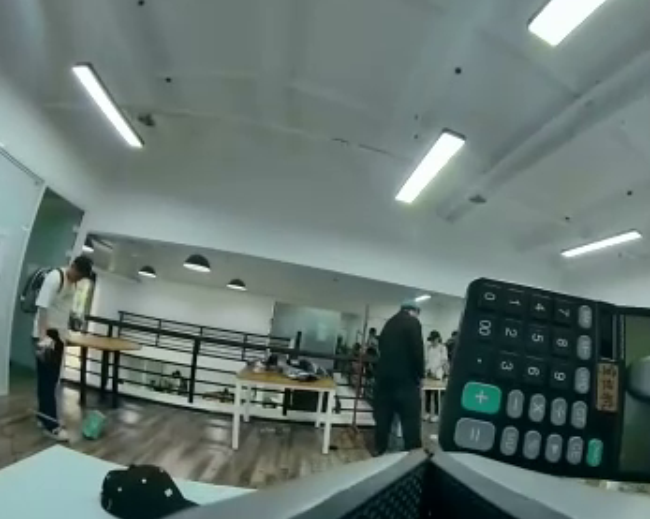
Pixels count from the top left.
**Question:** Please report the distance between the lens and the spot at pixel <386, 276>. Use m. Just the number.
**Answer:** 4.114

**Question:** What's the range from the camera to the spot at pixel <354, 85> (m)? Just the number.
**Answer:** 2.745

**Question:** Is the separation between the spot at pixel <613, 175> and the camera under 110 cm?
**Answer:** no

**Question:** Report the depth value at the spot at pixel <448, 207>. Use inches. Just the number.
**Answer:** 159.3

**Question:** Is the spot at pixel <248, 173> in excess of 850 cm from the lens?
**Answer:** no

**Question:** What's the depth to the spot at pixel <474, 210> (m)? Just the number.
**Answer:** 3.965

